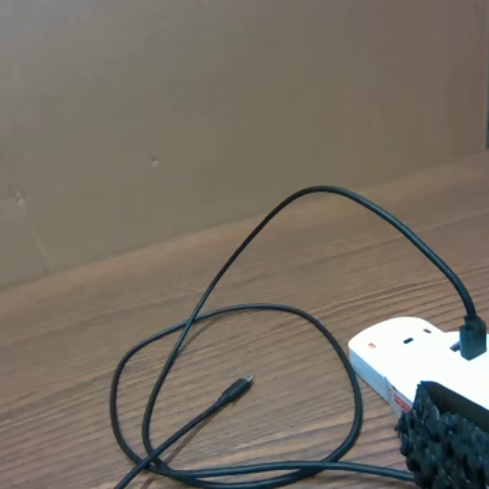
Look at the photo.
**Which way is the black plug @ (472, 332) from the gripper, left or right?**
Right

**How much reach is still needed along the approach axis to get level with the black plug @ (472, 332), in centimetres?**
14 centimetres

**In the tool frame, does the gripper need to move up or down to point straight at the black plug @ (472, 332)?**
Down

